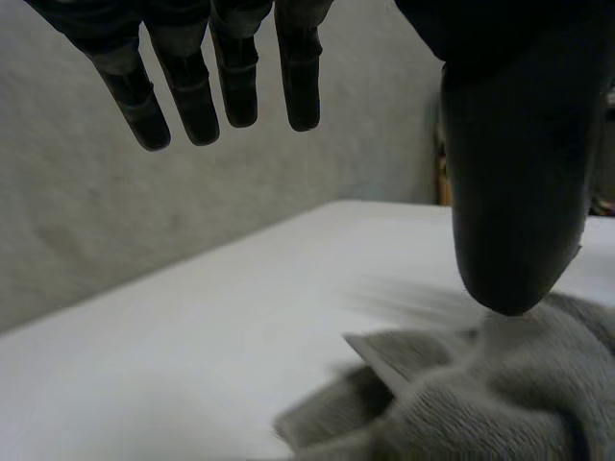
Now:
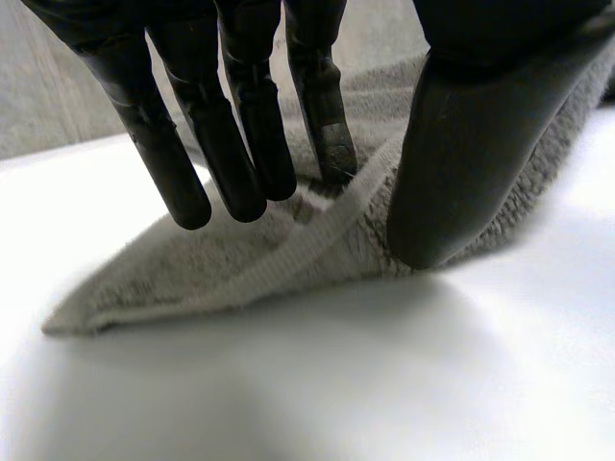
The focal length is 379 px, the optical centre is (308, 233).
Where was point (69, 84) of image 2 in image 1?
[51, 256]
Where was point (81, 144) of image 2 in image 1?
[60, 313]
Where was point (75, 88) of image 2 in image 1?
[57, 258]
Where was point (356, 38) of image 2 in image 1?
[334, 161]
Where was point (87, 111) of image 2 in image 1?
[69, 278]
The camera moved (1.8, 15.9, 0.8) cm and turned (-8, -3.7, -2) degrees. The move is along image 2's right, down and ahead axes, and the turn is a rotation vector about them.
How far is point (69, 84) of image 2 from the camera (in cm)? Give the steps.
Match in image 1: (51, 256)
Lens distortion: small
Corrected for the turn = (51, 256) rotated by (8, 3.7, 2) degrees = (85, 195)
Parallax in y = 195 - 84 = 111 px
Pixels from centre = 195 - 233 = -38 px
Depth = (focal length * move down - pixels from centre * move ahead) / parallax = (379 * 15.9 - (-38) * 0.8) / 111 = (6026.1 - (-30.4)) / 111 = 6056.5 / 111 = 54.6 cm
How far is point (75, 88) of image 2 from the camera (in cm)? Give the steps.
Match in image 1: (57, 258)
Lens distortion: small
Corrected for the turn = (57, 258) rotated by (8, 3.7, 2) degrees = (91, 197)
Parallax in y = 197 - 88 = 109 px
Pixels from centre = 197 - 233 = -36 px
Depth = (focal length * move down - pixels from centre * move ahead) / parallax = (379 * 15.9 - (-36) * 0.8) / 109 = (6026.1 - (-28.8)) / 109 = 6054.9 / 109 = 55.5 cm
